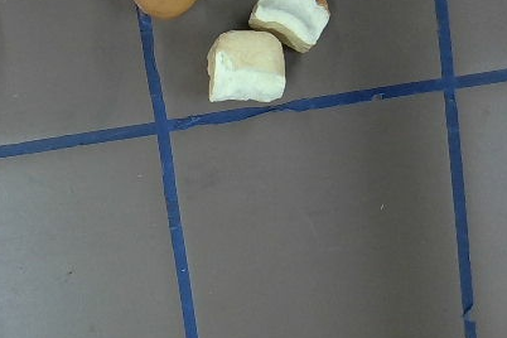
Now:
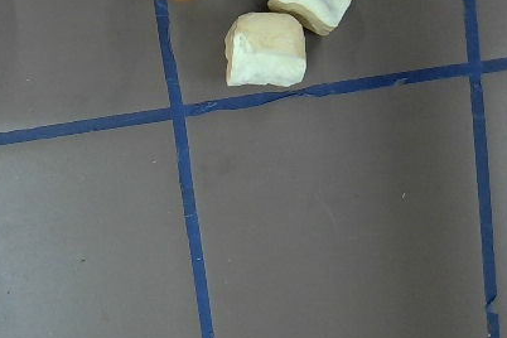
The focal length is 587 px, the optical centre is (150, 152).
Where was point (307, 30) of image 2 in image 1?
[286, 48]
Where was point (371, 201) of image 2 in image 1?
[351, 212]
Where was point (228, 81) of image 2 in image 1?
[211, 97]
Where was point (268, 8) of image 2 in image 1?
[248, 26]
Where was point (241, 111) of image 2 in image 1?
[224, 126]
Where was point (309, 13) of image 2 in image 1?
[289, 31]
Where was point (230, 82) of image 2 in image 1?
[212, 98]
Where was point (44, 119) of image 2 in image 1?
[32, 134]
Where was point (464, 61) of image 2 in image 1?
[439, 76]
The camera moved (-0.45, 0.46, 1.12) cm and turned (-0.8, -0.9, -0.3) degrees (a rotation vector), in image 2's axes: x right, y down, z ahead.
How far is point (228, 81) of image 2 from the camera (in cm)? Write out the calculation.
Same point in image 1: (211, 97)
Lens distortion: small
With the camera's turn undone = (211, 97) rotated by (0.8, 0.9, 0.3) degrees = (221, 89)
Parallax in y = 89 − 81 = 8 px, too small to triangulate
Depth by eye ≈ 43.1 cm
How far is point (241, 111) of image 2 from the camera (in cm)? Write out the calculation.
Same point in image 1: (224, 126)
Lens distortion: small
With the camera's turn undone = (224, 126) rotated by (0.8, 0.9, 0.3) degrees = (234, 118)
Parallax in x = 234 − 241 = -7 px, too small to triangulate
Depth by eye ≈ 46.5 cm
